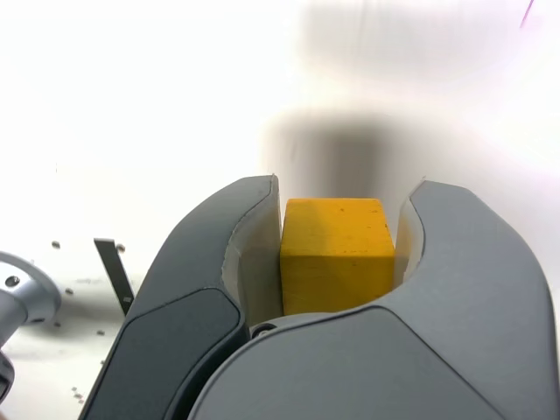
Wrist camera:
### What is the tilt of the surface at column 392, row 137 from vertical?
90 degrees

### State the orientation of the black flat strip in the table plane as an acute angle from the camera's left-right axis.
89 degrees

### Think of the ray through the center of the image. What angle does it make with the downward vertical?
35 degrees

